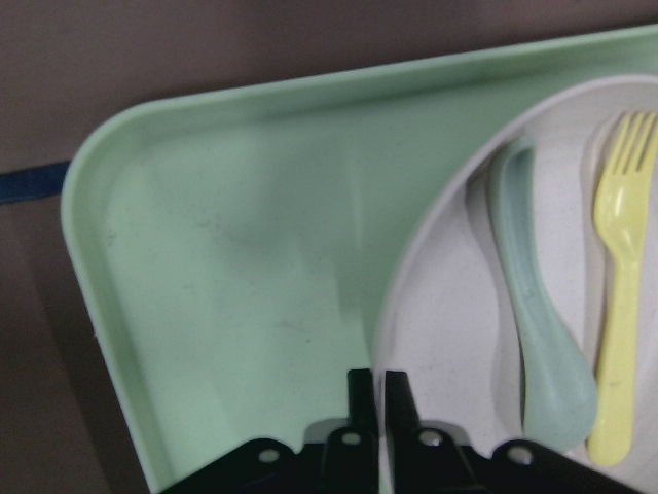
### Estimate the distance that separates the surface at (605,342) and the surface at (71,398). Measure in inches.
About 8.6 inches.

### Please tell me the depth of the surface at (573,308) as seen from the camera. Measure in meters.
About 0.202 meters.

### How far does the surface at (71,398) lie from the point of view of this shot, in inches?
About 7.0 inches.

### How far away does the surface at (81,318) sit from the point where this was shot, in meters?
About 0.173 meters.

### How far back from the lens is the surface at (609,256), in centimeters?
About 19.7 centimeters.

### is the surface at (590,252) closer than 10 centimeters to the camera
No.

